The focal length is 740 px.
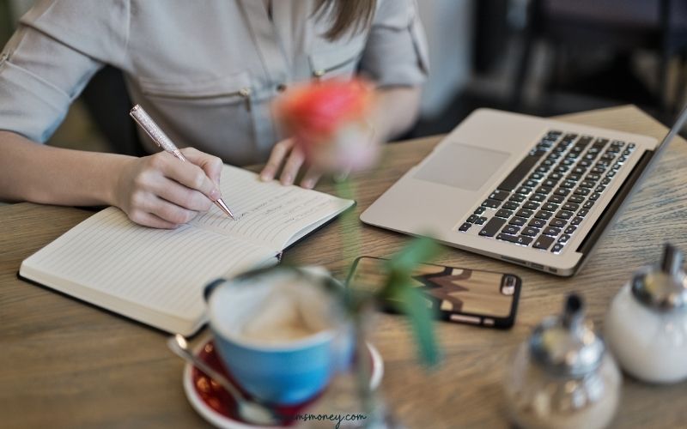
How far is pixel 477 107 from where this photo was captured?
2670mm

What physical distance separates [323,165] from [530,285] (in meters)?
0.36

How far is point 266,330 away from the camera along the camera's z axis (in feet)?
1.76

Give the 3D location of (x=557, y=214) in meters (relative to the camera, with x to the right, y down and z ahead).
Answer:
(0.23, 0.00, 0.78)

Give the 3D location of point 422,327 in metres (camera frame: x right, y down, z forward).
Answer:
(0.05, 0.07, 0.43)

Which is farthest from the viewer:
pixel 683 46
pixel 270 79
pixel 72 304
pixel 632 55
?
pixel 632 55

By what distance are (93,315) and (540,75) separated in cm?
249

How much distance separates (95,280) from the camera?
28.1 inches

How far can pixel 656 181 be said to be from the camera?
2.92ft

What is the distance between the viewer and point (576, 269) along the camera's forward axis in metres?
0.71

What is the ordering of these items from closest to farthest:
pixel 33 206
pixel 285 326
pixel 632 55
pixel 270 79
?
1. pixel 285 326
2. pixel 33 206
3. pixel 270 79
4. pixel 632 55

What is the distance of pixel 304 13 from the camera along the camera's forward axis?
1.07 m

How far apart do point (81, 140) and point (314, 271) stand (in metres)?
1.99

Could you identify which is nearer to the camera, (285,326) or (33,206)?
(285,326)

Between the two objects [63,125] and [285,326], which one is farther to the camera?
[63,125]

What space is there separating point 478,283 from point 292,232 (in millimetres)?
200

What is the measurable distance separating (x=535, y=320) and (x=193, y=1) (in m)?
0.65

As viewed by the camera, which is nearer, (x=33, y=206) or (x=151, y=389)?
(x=151, y=389)

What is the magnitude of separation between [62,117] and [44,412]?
526 mm

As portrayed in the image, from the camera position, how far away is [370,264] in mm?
727

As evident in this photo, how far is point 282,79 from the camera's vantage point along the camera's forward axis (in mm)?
1107

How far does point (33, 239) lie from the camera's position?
0.82 metres

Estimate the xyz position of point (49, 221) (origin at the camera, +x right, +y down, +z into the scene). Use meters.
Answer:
(-0.34, 0.01, 0.86)
